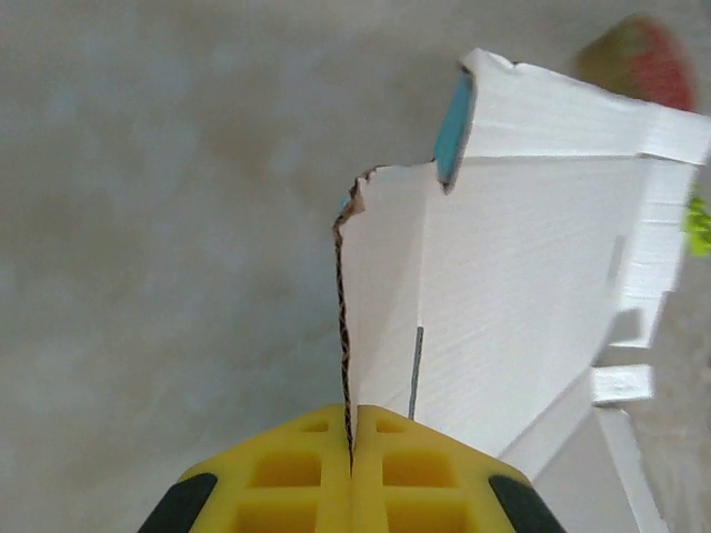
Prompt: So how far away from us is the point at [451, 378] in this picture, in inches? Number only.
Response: 5.6

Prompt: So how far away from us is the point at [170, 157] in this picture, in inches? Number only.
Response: 7.6

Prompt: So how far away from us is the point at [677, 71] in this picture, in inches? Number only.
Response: 13.9

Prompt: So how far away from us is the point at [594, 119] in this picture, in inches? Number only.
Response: 6.3

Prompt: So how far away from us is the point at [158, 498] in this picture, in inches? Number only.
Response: 6.4

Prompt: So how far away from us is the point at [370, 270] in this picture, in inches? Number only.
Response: 3.6

